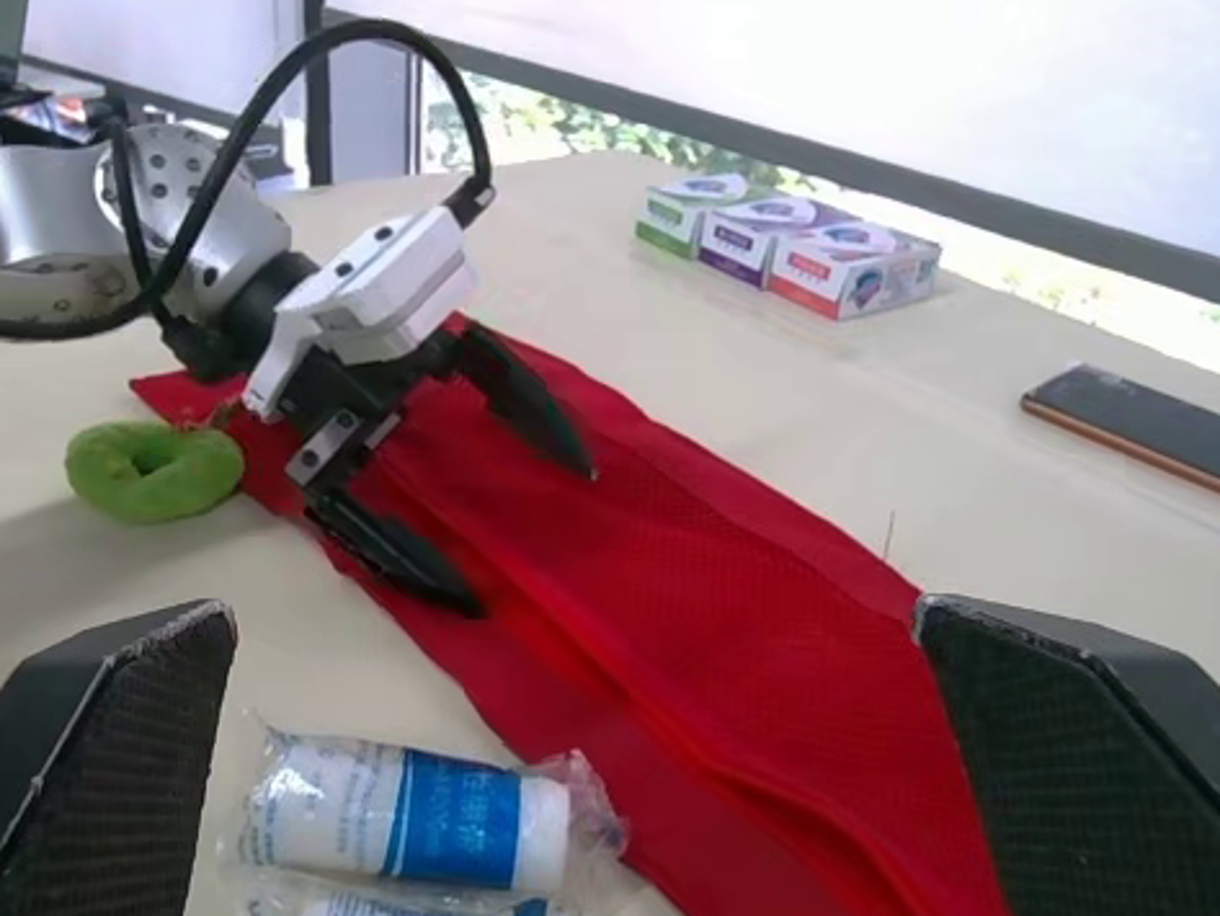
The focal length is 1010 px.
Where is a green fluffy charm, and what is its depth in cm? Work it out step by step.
Position in the image: (145, 473)
Edges: (68, 472), (241, 472)
Span in pixels = 241 - 68 = 173 px
Physical span ≈ 6.7 cm
Depth = focal length · physical span / span in pixels = 1010 · 6.7 / 173 = 39.1 cm
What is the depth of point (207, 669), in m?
0.10
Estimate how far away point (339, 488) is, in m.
0.37
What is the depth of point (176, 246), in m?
0.33
